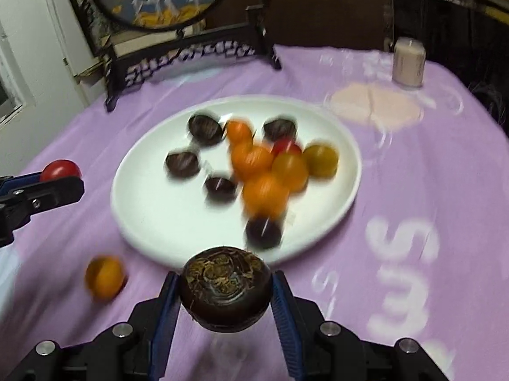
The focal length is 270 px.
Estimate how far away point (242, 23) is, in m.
0.50
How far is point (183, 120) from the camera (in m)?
0.34
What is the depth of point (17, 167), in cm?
103.7
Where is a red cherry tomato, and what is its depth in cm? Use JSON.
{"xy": [61, 168], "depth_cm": 16.1}
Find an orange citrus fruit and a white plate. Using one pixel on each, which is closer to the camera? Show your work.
Orange citrus fruit: pixel (291, 170), depth ≈ 23.7 cm
White plate: pixel (166, 217), depth ≈ 26.4 cm
Compare the depths: 23.7 < 26.4
Answer: orange citrus fruit
